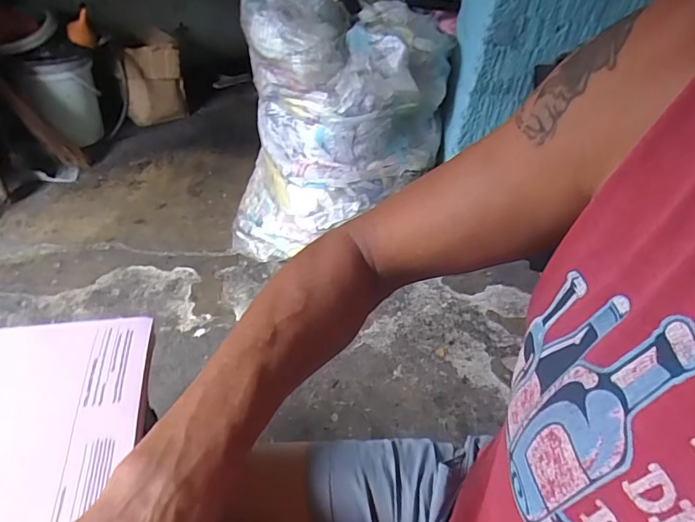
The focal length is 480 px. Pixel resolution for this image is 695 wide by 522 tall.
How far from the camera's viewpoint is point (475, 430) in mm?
1336

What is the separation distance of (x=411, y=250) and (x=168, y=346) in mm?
1254

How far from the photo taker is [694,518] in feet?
0.602

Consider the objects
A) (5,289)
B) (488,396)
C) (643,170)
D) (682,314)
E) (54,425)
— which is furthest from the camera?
(5,289)

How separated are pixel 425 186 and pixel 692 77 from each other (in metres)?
0.168

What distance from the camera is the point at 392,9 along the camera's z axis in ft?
4.704

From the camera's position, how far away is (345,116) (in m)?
1.433

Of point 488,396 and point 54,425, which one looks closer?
point 54,425

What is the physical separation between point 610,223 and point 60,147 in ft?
7.425

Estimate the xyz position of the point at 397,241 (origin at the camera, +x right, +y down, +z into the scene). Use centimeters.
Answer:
(3.5, -1.4, 33.8)

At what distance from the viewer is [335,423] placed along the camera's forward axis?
1.284 meters

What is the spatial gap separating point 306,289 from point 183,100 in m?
2.443

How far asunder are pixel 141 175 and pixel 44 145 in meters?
0.384

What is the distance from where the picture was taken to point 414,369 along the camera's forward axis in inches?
57.30

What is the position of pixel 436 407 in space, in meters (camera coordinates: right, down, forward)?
(0.251, 0.415, 1.353)

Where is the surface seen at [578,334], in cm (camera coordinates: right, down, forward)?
(11.8, 3.8, 24.6)

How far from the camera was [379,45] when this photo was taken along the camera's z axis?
1.405m

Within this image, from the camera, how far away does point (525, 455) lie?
265 millimetres

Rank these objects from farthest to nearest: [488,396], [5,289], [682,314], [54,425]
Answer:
[5,289]
[488,396]
[54,425]
[682,314]

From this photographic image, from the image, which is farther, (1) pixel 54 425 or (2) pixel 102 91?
(2) pixel 102 91

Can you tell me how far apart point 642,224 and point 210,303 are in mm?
1487

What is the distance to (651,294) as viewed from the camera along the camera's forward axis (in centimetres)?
21.0

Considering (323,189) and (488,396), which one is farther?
(323,189)
